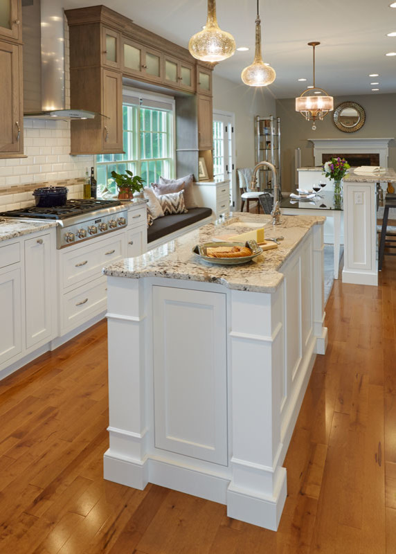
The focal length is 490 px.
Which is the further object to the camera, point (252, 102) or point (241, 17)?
point (252, 102)

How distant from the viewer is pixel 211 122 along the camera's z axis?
7.13 metres

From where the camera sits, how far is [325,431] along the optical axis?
2426 mm

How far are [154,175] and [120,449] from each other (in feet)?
16.2

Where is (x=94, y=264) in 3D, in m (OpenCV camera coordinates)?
(-0.82, -0.10, 3.88)

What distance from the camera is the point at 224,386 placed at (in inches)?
74.0

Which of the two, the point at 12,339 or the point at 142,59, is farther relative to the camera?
the point at 142,59

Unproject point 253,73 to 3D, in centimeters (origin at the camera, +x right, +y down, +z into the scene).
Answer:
(36, -131, 314)

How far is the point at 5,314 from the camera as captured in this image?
2920mm

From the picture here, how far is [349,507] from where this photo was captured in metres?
1.88

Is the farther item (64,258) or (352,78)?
(352,78)

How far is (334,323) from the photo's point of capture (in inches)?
155

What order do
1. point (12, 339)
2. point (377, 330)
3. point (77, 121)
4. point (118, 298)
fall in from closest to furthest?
point (118, 298)
point (12, 339)
point (377, 330)
point (77, 121)

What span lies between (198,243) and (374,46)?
5222 millimetres

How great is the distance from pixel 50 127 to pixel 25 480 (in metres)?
3.11

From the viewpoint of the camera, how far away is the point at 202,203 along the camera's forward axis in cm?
694

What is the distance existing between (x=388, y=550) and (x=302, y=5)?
4.34 metres

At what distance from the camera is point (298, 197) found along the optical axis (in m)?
6.20

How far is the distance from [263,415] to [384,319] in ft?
8.58

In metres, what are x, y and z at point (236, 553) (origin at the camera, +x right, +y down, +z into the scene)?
(0.13, 0.94, 1.67)

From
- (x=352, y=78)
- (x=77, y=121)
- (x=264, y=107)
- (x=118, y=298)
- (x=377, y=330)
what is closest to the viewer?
(x=118, y=298)

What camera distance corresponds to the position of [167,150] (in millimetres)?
6820

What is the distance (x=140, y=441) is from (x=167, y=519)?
0.31 meters
